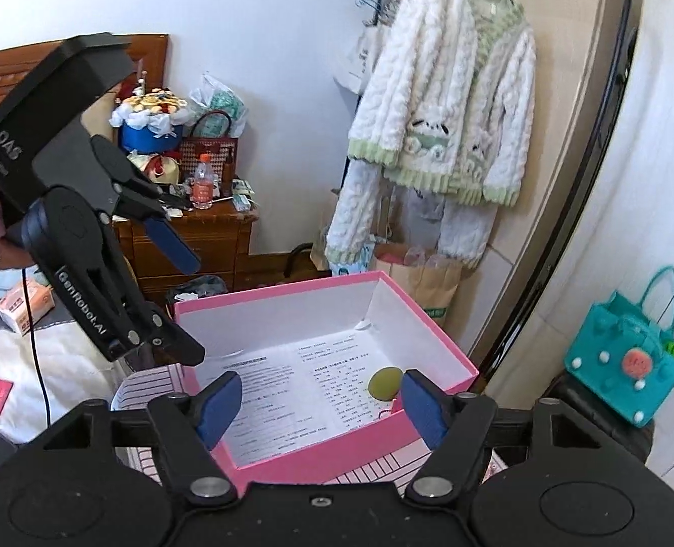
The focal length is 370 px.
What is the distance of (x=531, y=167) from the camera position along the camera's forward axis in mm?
1086

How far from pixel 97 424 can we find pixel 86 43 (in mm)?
140

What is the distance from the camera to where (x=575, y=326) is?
3.063 ft

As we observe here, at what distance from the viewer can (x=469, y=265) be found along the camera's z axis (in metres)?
1.31

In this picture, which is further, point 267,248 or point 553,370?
point 267,248

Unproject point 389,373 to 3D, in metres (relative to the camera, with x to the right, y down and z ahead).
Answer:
(0.067, 0.126, 0.461)

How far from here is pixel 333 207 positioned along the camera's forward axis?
1.56 metres

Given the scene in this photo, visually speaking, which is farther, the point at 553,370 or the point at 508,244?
the point at 508,244

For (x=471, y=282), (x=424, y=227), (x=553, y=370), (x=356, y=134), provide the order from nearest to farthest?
(x=356, y=134) < (x=553, y=370) < (x=471, y=282) < (x=424, y=227)

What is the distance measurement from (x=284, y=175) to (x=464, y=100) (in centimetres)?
85.8

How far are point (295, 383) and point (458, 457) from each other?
1.364ft

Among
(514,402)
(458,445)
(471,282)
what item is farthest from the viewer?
(471,282)

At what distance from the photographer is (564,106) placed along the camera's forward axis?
934 mm

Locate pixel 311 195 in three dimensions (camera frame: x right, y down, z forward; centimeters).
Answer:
(-11.1, -34.8, 164.7)

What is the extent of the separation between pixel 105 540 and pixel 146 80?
1.37 m

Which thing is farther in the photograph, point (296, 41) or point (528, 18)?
point (296, 41)

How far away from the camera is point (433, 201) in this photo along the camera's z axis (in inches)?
56.23

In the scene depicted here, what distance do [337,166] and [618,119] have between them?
1.16 m

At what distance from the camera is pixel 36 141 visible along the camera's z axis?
0.11m

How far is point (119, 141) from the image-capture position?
1.04m

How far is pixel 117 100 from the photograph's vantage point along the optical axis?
38.19 inches

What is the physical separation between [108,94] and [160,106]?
21.4 centimetres

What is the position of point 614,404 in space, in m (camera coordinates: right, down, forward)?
(0.685, 0.305, 0.691)
